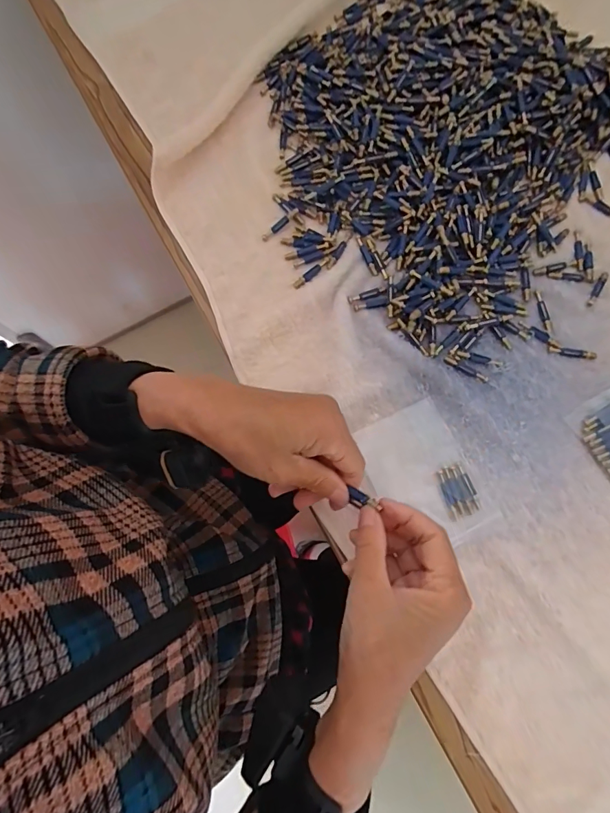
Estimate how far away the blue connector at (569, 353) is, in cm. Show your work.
Edges: (547, 349), (596, 357)
True span ≈ 4.2 cm
Span in the image = √((596 − 547)² + (357 − 349)²) = 50 px
Focal length ≈ 430 px
Depth = focal length × true span / span in the image = 430 × 4.2 / 50 = 36.1 cm
